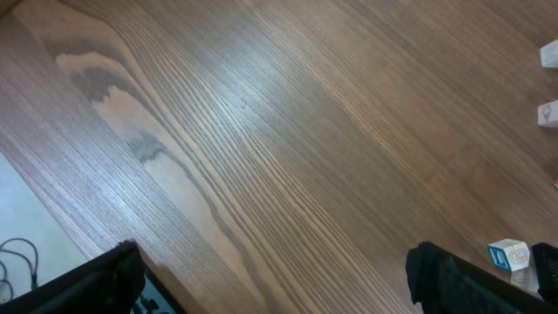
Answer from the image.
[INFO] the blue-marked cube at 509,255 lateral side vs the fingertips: right
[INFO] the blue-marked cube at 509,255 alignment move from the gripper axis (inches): right 11.6, down 7.8
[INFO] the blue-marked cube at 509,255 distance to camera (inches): 14.1
